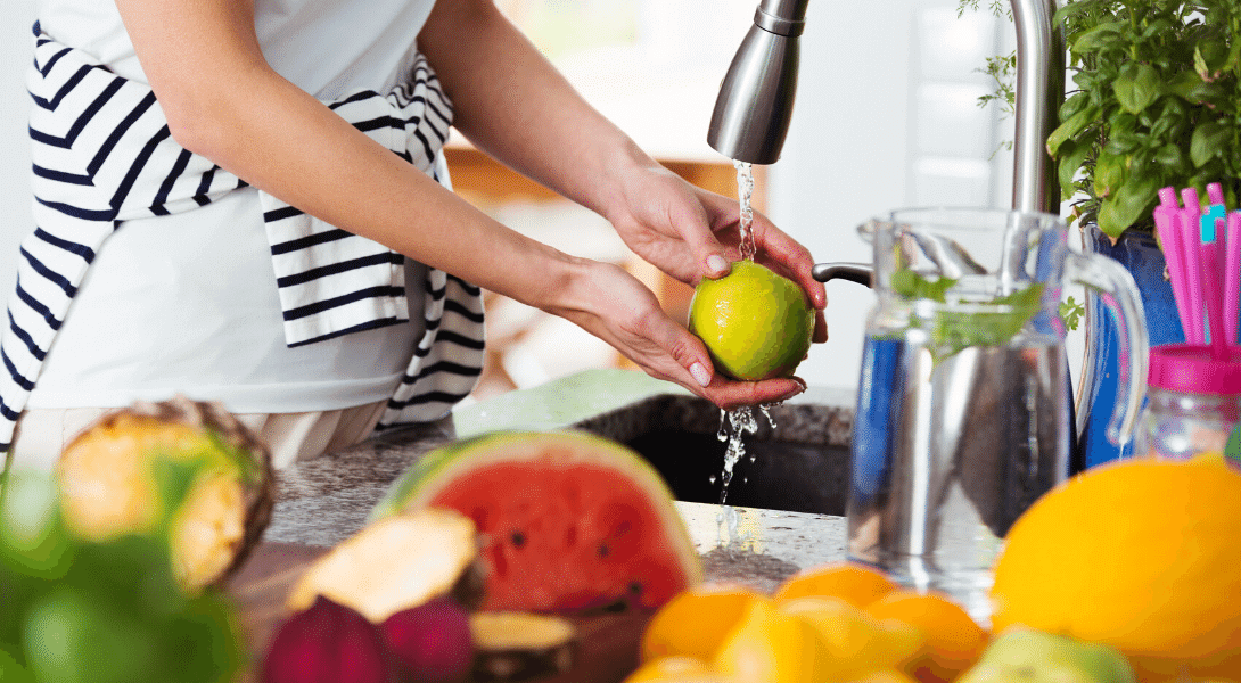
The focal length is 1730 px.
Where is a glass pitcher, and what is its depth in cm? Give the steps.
Position in the image: (968, 387)
Edge pixels: (920, 585), (1017, 213)
Apparent size = √((1017 - 920)² + (585 - 213)²) = 384 px
Actual size ≈ 24.3 cm
Depth = focal length · actual size / apparent size = 1730 · 24.3 / 384 = 109.5 cm
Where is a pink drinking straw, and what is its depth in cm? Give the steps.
Position in the image: (1193, 263)
Edge pixels: (1189, 188), (1197, 343)
Apparent size = √((1197 - 1189)² + (343 - 188)²) = 155 px
Actual size ≈ 10.6 cm
Depth = focal length · actual size / apparent size = 1730 · 10.6 / 155 = 118.3 cm
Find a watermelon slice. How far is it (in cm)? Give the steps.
Position in the image: (559, 520)
Edge pixels: (408, 470), (700, 568)
Apparent size = √((700 - 408)² + (568 - 470)²) = 308 px
Actual size ≈ 16.2 cm
Depth = focal length · actual size / apparent size = 1730 · 16.2 / 308 = 91.0 cm
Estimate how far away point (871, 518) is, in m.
1.132
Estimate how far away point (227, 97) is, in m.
1.603
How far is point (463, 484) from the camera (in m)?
0.906
